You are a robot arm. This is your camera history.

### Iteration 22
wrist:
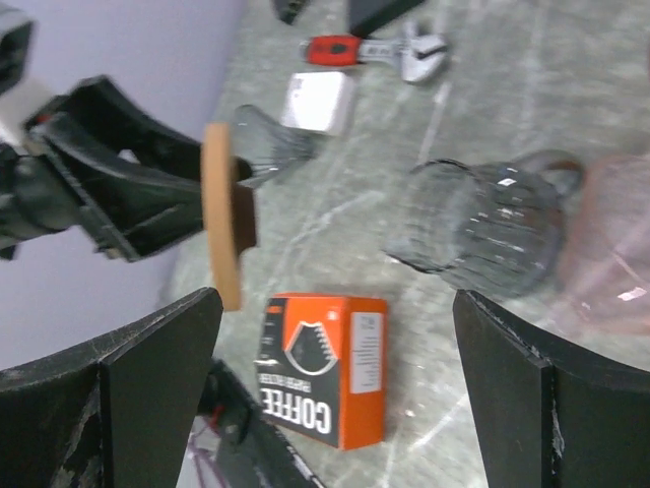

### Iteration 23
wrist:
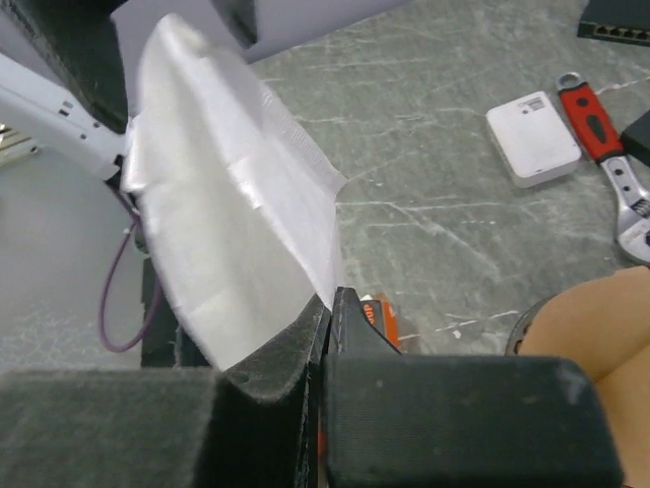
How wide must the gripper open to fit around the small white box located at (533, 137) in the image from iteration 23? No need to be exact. 7 centimetres
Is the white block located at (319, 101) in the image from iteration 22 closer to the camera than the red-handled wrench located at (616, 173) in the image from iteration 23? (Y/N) N
